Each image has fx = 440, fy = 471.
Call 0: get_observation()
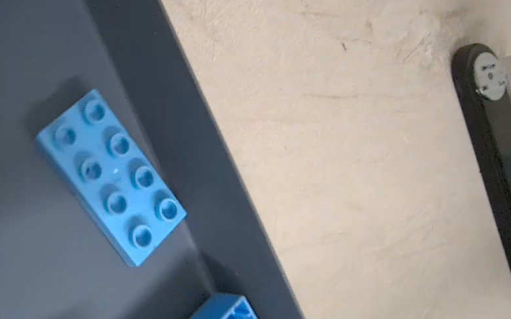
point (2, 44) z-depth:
0.16 m
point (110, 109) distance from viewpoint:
0.19 m
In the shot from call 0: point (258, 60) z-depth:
0.24 m
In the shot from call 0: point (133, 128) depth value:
0.19 m
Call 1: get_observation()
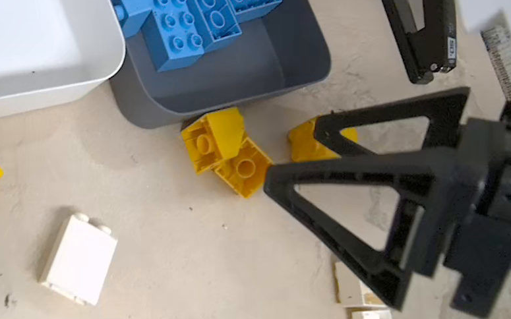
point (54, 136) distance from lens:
0.25 m
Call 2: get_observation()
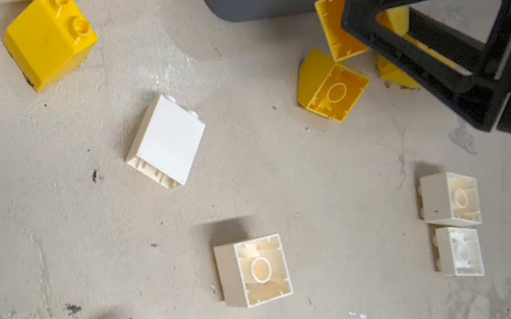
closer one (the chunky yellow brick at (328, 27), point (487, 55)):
Point (487, 55)
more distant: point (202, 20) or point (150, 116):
Point (202, 20)
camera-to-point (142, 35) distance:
0.26 m
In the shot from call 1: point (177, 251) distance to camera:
0.29 m
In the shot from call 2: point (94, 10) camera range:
0.25 m
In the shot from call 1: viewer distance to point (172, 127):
0.32 m
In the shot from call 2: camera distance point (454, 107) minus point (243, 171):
-0.05 m
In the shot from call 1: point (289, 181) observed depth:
0.24 m
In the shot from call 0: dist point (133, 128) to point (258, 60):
0.08 m
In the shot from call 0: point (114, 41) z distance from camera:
0.19 m
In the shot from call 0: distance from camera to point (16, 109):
0.16 m
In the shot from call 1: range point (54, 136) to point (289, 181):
0.14 m
